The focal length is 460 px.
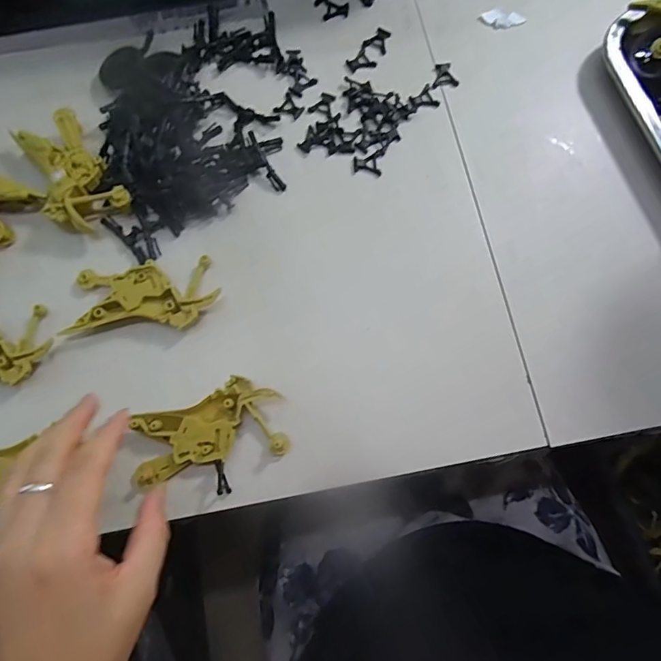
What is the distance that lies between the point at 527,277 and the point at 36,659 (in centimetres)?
33.2

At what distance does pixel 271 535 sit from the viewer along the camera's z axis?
19.17 inches

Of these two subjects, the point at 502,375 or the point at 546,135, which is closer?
the point at 502,375

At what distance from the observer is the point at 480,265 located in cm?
32.4

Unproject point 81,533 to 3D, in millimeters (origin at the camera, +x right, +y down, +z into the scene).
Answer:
(-106, 86, 196)

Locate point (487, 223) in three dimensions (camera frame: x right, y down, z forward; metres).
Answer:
(0.114, -0.078, 0.331)

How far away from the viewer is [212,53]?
0.367 metres

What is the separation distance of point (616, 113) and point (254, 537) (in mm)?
517

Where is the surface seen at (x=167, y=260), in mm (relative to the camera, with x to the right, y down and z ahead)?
(-116, -50, 326)

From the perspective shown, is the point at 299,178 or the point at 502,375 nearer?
the point at 502,375

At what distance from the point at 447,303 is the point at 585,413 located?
11.4 cm

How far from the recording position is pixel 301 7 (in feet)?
1.259

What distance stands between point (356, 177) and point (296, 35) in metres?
0.138

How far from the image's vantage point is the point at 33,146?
332 millimetres

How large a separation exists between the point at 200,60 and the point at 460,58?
20.7 cm

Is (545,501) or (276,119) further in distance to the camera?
(545,501)

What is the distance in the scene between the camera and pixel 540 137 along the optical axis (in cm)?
34.7

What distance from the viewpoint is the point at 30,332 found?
12.23 inches

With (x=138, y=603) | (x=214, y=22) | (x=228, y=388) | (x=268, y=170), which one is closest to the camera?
(x=138, y=603)

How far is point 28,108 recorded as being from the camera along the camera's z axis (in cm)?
35.8

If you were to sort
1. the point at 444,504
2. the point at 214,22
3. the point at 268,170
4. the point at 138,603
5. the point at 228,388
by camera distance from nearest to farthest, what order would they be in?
the point at 138,603, the point at 228,388, the point at 268,170, the point at 214,22, the point at 444,504

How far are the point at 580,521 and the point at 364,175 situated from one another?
1.284ft

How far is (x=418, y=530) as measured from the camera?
43.0 cm
